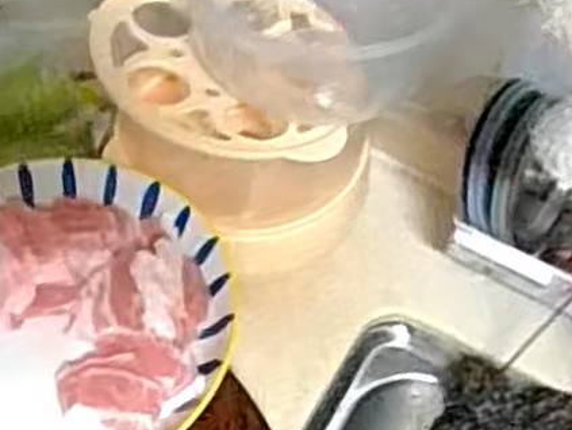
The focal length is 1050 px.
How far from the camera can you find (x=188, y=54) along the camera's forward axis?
1.748ft

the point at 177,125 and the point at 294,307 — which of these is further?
the point at 294,307

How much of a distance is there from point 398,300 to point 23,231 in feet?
0.718

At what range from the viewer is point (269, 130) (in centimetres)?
51.4

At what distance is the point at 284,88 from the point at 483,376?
0.621 feet

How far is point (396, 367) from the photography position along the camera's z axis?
0.620 m

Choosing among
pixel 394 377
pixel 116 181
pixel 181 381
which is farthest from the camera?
pixel 394 377

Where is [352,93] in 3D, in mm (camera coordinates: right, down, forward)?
(32, -59, 506)

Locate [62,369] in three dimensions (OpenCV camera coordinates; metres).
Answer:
(-0.106, 0.073, 0.502)

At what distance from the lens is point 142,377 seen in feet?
1.598

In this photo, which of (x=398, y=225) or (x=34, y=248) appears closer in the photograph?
(x=34, y=248)

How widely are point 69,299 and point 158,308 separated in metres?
0.047

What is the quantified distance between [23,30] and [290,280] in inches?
8.09

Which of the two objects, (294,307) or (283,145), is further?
(294,307)

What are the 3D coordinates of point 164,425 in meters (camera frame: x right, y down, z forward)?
(-0.055, 0.095, 0.482)

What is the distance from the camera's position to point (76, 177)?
554 millimetres

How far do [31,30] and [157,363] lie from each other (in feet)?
0.702

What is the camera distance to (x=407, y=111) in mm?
641

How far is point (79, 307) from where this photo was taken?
1.683ft

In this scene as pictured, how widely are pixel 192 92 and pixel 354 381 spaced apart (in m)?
0.199

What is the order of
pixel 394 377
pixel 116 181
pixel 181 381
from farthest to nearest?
pixel 394 377 > pixel 116 181 > pixel 181 381

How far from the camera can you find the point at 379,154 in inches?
25.63

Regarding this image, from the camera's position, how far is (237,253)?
57.2cm
